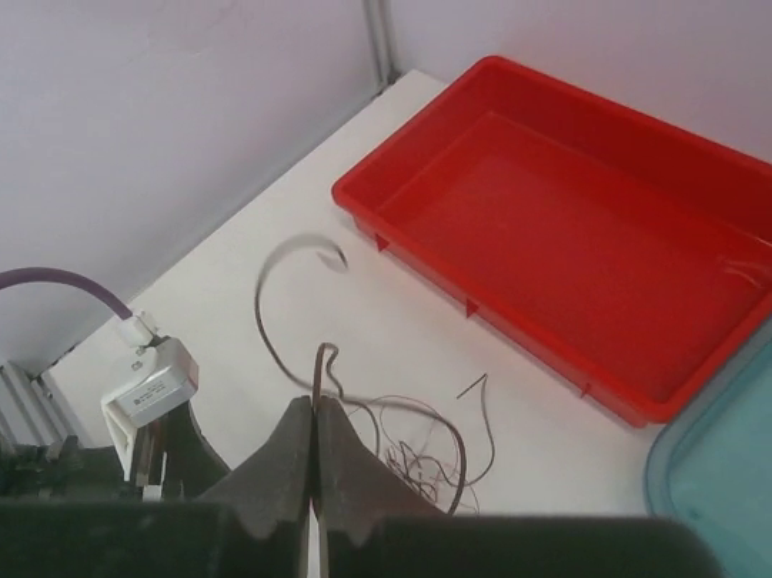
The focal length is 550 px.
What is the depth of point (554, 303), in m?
0.601
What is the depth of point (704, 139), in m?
0.565
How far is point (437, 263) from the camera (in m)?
0.580
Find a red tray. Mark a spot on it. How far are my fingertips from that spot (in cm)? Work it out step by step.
Where the fingertips would meet: pixel (309, 410), depth: about 14.9 cm
Red tray: pixel (605, 234), depth: about 62.7 cm
Ahead = object depth - fingertip depth = 62.7 - 14.9 = 47.8 cm
Right of the fingertips: about 33.6 cm
Down from the fingertips: about -14.4 cm
Straight-line distance = sqrt(ahead^2 + right^2 + down^2) = sqrt(47.8^2 + 33.6^2 + (-14.4)^2) = 60.2 cm
